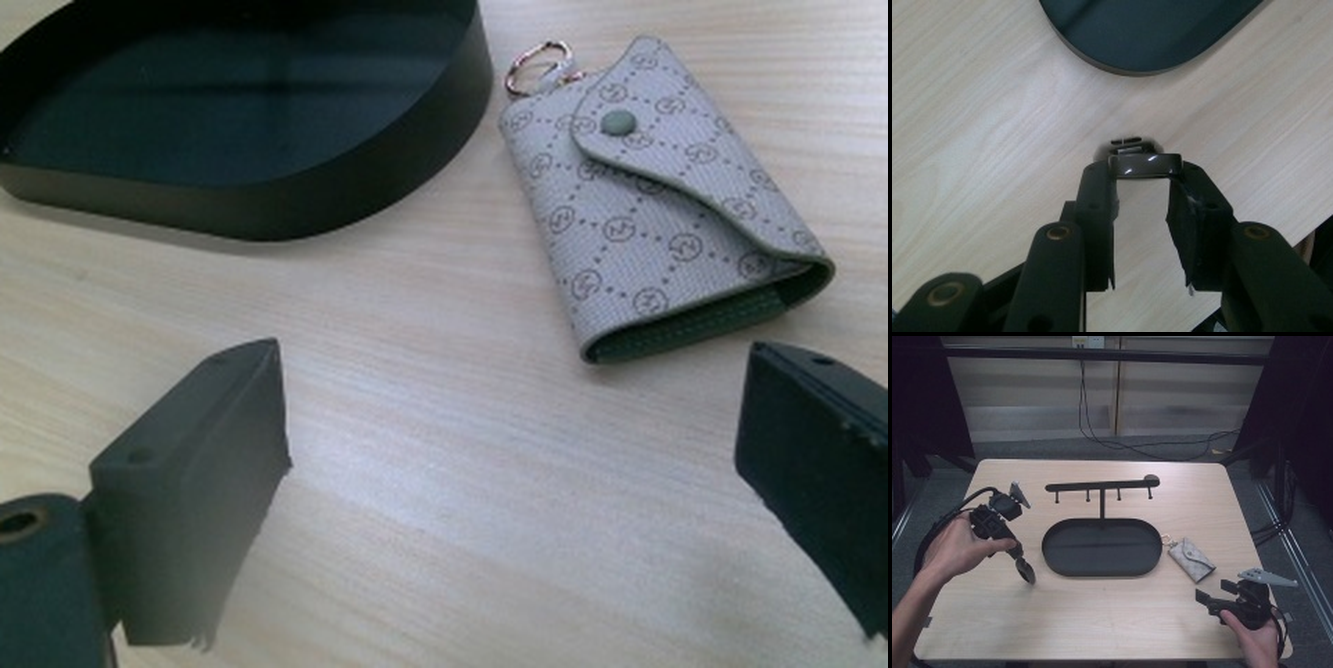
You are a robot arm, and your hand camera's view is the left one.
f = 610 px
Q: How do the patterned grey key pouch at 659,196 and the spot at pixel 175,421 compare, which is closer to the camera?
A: The spot at pixel 175,421 is closest.
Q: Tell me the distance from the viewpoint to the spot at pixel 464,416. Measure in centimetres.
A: Somewhere near 17.0 centimetres.
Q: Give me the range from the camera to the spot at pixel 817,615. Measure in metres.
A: It's 0.122 metres away.
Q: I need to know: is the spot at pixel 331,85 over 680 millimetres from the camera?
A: no
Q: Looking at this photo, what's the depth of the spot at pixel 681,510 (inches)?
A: Maybe 5.5 inches.
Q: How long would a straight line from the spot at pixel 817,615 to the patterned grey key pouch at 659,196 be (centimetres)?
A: They're about 10.6 centimetres apart.
